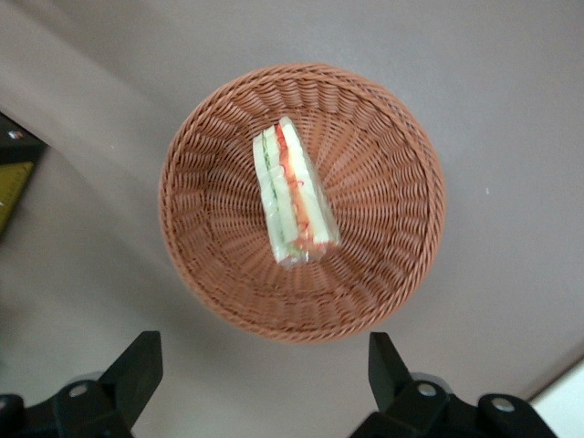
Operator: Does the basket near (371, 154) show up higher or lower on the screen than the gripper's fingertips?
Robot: Higher.
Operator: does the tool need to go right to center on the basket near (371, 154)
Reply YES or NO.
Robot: YES
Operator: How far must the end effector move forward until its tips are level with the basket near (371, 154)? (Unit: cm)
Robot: About 23.6 cm.
